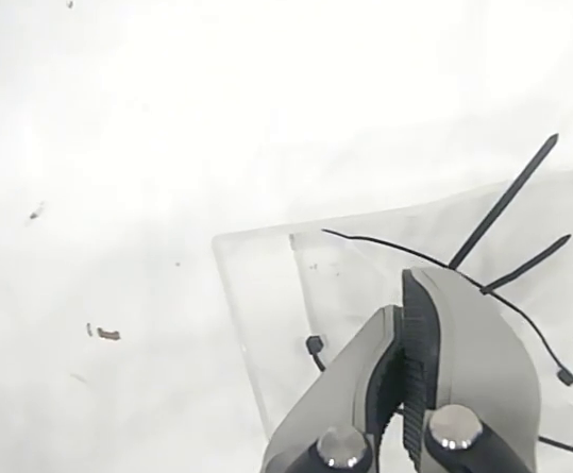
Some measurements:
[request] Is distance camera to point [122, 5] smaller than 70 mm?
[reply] no
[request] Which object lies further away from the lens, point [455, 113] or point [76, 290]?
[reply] point [76, 290]
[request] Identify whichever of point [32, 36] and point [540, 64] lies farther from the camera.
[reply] point [32, 36]
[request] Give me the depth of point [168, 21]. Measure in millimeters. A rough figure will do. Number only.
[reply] 150
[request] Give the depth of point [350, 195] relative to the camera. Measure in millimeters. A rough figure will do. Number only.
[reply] 144
